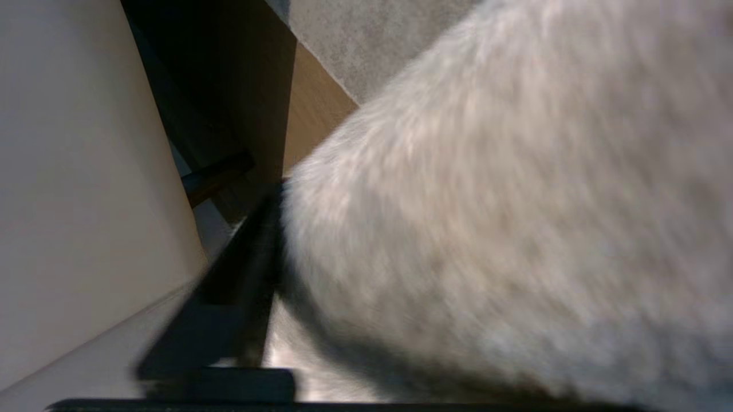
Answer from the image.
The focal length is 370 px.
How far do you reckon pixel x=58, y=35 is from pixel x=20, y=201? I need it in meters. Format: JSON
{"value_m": 0.144}

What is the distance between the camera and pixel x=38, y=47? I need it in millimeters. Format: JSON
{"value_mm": 203}

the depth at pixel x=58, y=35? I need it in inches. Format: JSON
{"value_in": 8.1}

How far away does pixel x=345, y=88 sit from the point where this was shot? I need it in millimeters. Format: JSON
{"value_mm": 321}

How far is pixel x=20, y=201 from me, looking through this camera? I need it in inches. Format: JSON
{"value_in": 10.8}

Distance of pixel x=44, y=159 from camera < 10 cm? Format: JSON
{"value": false}

